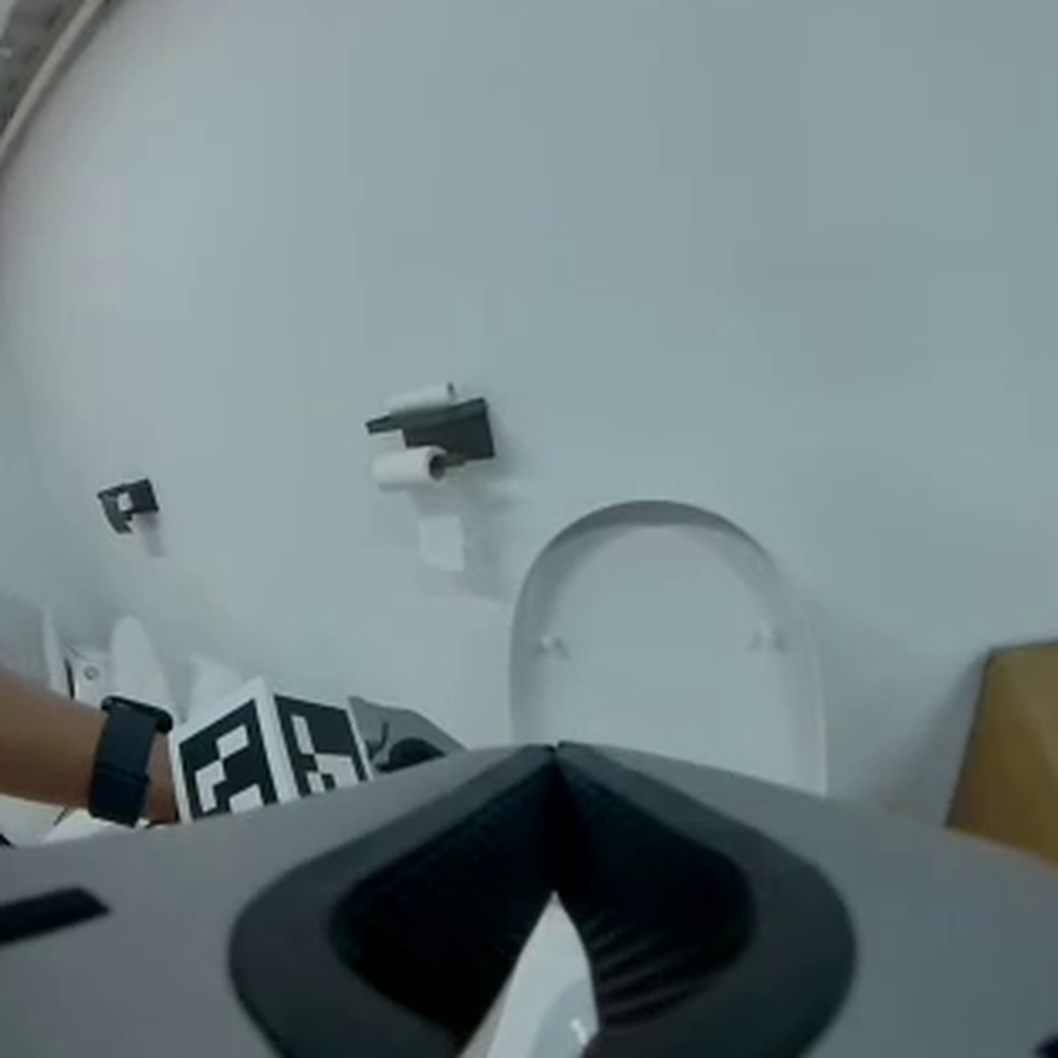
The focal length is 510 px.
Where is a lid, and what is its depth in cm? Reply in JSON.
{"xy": [657, 633], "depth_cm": 56.7}
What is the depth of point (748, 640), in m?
0.535
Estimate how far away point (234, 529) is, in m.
1.105
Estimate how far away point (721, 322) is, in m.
0.621
